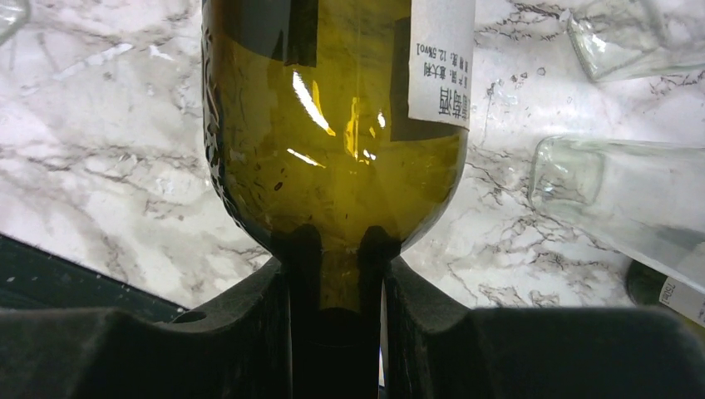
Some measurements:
Prompt: The green shoulder at (332, 125) — depth? A rough figure will do.
Response: 9 cm.

Prompt: I want the one farther from the camera, point (20, 187) or point (298, 310).
Response: Point (20, 187).

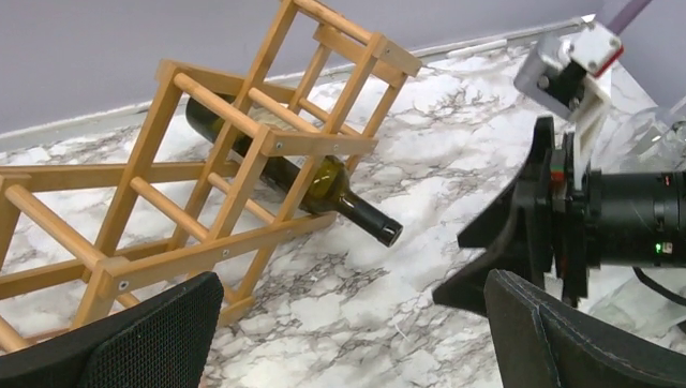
Prompt: The rack at (206, 184) — depth? A rough figure will do.
Response: 53 cm.

Prompt: I want the one farther from the camera, point (616, 344) or the dark green wine bottle at (316, 181).
Response: The dark green wine bottle at (316, 181).

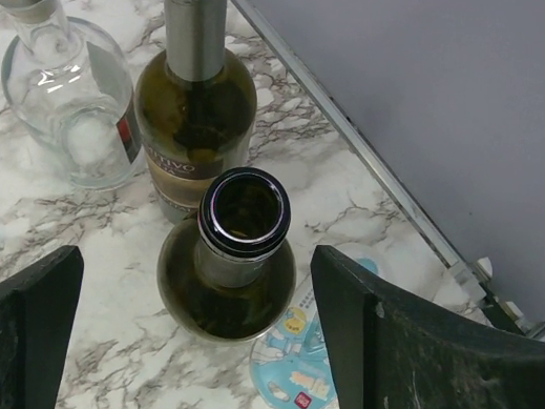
Prompt: The blue packet at (298, 349) — depth? A rough figure will do.
Response: 41 cm.

Prompt: I want the one farther from the camera, point (114, 26) or point (173, 201).
Response: Point (114, 26).

